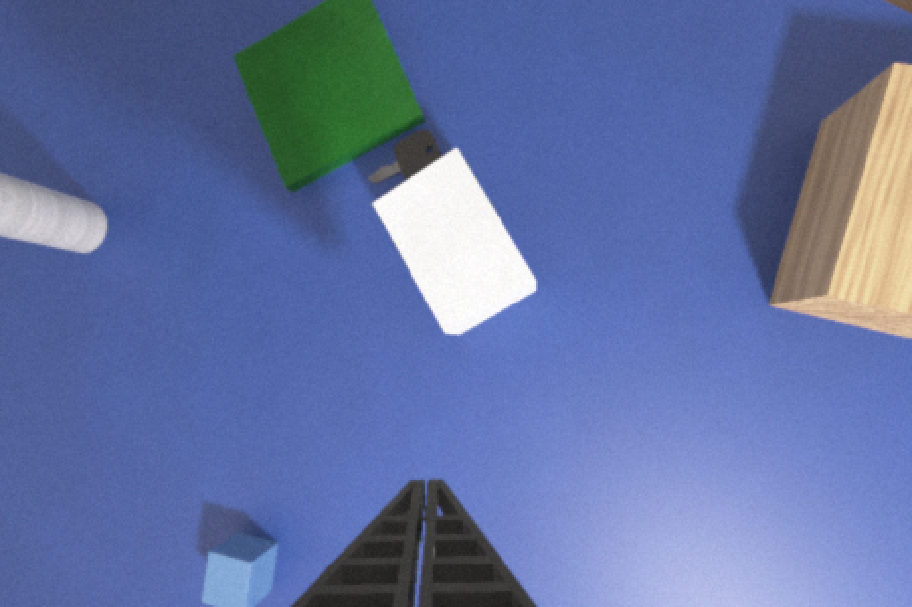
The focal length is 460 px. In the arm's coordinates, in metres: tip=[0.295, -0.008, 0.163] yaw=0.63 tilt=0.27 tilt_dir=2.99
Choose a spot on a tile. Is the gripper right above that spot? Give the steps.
Tile: pixel (327, 87)
Where the gripper would land: (474, 428)
Offset right in the image ≈ -0.078 m
Offset up in the image ≈ 0.192 m
Image right, in the arm's axes = (cos(yaw), sin(yaw)) = (cos(0.63), sin(0.63)) = (0.808, 0.589)
Image up, in the arm's axes = (-sin(yaw), cos(yaw)) = (-0.589, 0.808)
Move = offset right · image right + offset up · image up = -0.078 · (0.808, 0.589) + 0.192 · (-0.589, 0.808) = (-0.176, 0.109) m
New position = tip + move = (0.295, -0.008) + (-0.176, 0.109) = (0.119, 0.101) m
Length of the move = √((-0.176)² + 0.109²) = 0.207 m
Lined up (within 0.02 m)? 0.207 ≥ 0.02, so no
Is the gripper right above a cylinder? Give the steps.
Cylinder: pixel (16, 208)
Where the gripper would land: (474, 428)
Offset right in the image ≈ -0.236 m
Offset up in the image ≈ 0.123 m
Image right, in the arm's axes = (cos(yaw), sin(yaw)) = (cos(0.63), sin(0.63)) = (0.808, 0.589)
Image up, in the arm's axes = (-sin(yaw), cos(yaw)) = (-0.589, 0.808)
Move = offset right · image right + offset up · image up = -0.236 · (0.808, 0.589) + 0.123 · (-0.589, 0.808) = (-0.263, -0.040) m
New position = tip + move = (0.295, -0.008) + (-0.263, -0.040) = (0.032, -0.048) m
Length of the move = √((-0.263)² + (-0.040)²) = 0.266 m
Lined up (within 0.02 m)? 0.266 ≥ 0.02, so no
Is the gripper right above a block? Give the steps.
Block: pixel (456, 244)
Where the gripper would land: (474, 428)
Offset right in the image ≈ -0.001 m
Offset up in the image ≈ 0.091 m
Image right, in the arm's axes = (cos(yaw), sin(yaw)) = (cos(0.63), sin(0.63)) = (0.808, 0.589)
Image up, in the arm's axes = (-sin(yaw), cos(yaw)) = (-0.589, 0.808)
Move = offset right · image right + offset up · image up = -0.001 · (0.808, 0.589) + 0.091 · (-0.589, 0.808) = (-0.054, 0.073) m
New position = tip + move = (0.295, -0.008) + (-0.054, 0.073) = (0.241, 0.065) m
Length of the move = √((-0.054)² + 0.073²) = 0.091 m
Lined up (within 0.02 m)? 0.091 ≥ 0.02, so no
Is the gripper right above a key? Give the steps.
Key: pixel (410, 157)
Where the gripper would land: (474, 428)
Offset right in the image ≈ -0.031 m
Offset up in the image ≈ 0.149 m
Image right, in the arm's axes = (cos(yaw), sin(yaw)) = (cos(0.63), sin(0.63)) = (0.808, 0.589)
Image up, in the arm's axes = (-sin(yaw), cos(yaw)) = (-0.589, 0.808)
Move = offset right · image right + offset up · image up = -0.031 · (0.808, 0.589) + 0.149 · (-0.589, 0.808) = (-0.113, 0.102) m
New position = tip + move = (0.295, -0.008) + (-0.113, 0.102) = (0.182, 0.094) m
Length of the move = √((-0.113)² + 0.102²) = 0.152 m
Lined up (within 0.02 m)? 0.152 ≥ 0.02, so no
